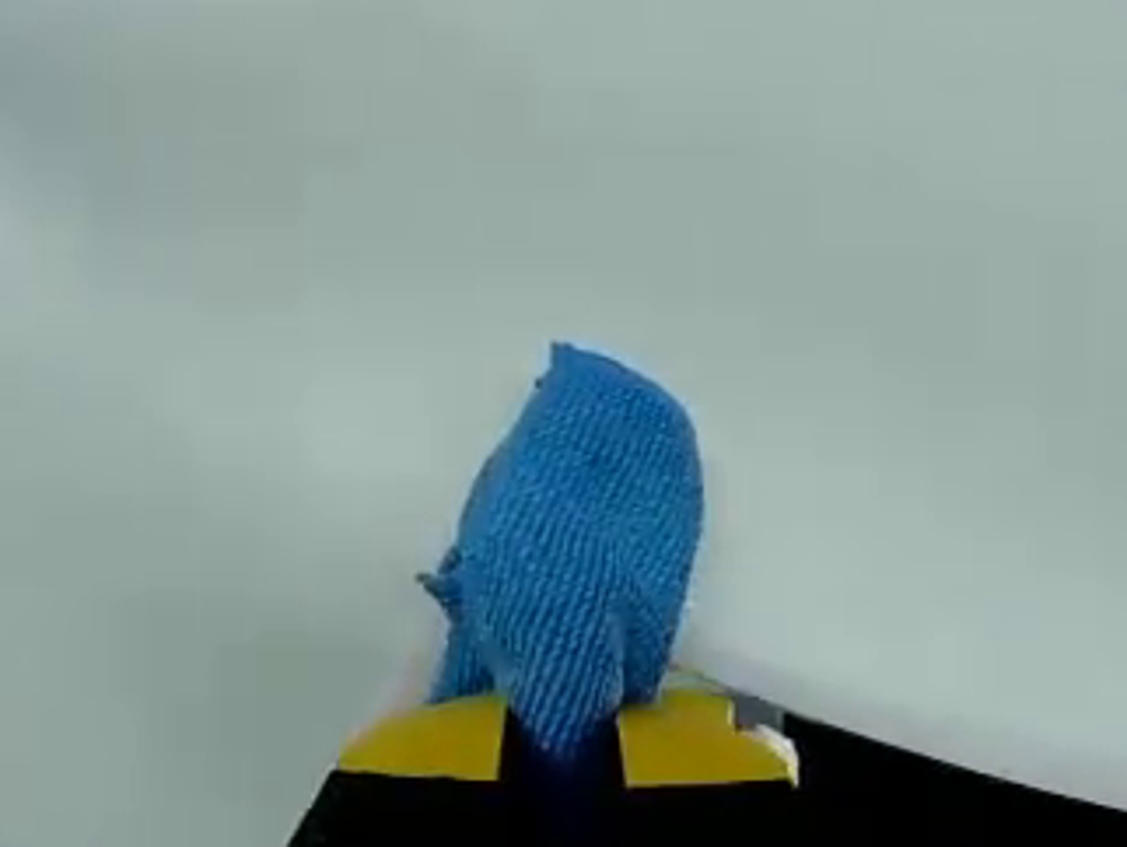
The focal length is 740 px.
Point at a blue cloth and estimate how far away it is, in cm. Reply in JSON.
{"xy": [561, 586], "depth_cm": 10.6}
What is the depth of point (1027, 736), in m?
0.11
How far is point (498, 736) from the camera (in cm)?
8.8
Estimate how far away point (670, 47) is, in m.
0.19
